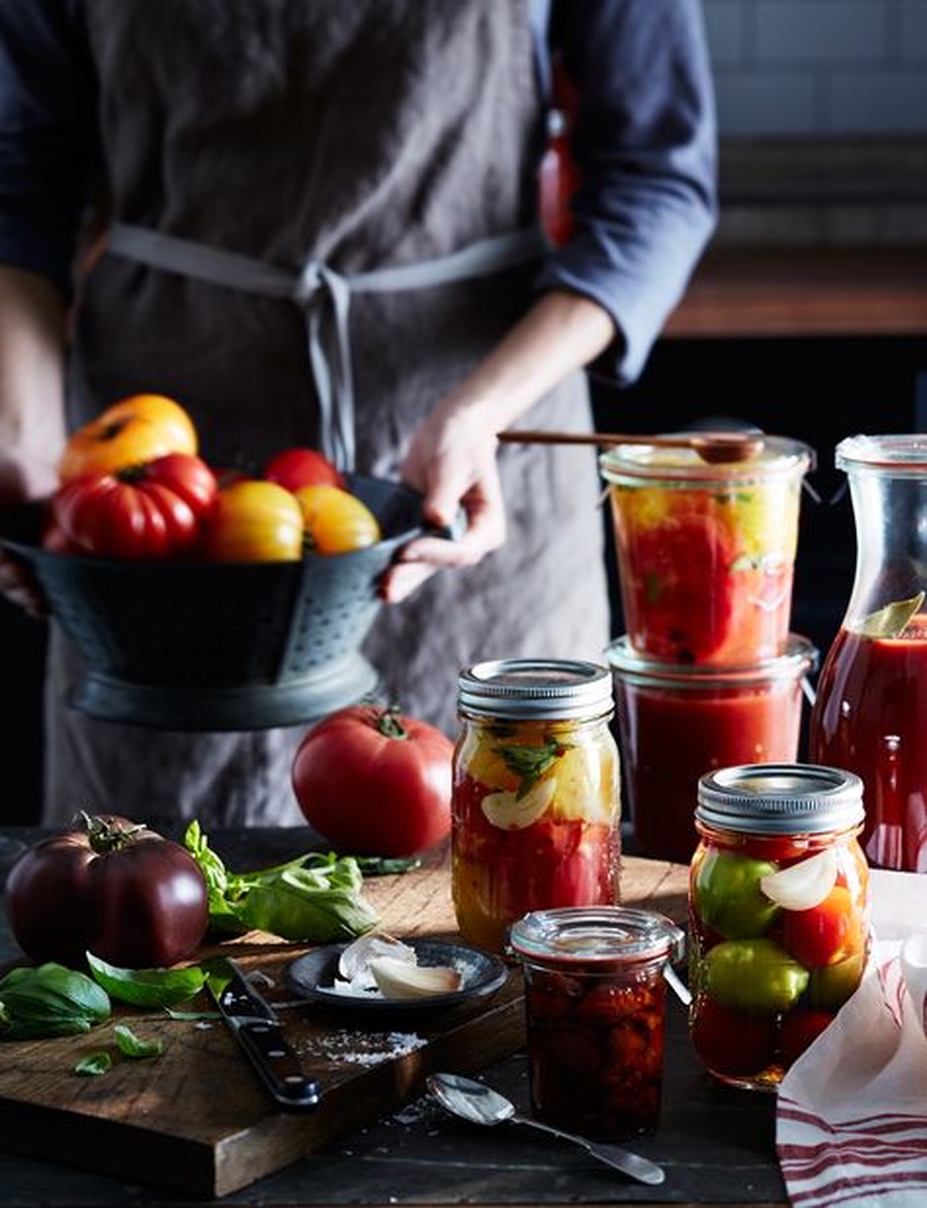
Prompt: Tell me: the apron waist tie seen at 323,302 or the small ceramic dish seen at 427,952, which is nearer the camera?
Response: the small ceramic dish

Prompt: Which is further into the scene, the glass mason jar seen at 775,913 or the pile of tomatoes seen at 192,501?
Response: the pile of tomatoes

Prompt: Please tell me the depth of the wooden spoon seen at 693,442 as seen from the camera. I need it in meters.
Response: approximately 1.6 m

Prompt: Camera-wise, the spot at pixel 912,327 or the spot at pixel 28,286, which is closer?
Response: the spot at pixel 28,286

Prompt: Has the spot at pixel 452,585 got more than 1 m of space between it and the camera?
Response: yep

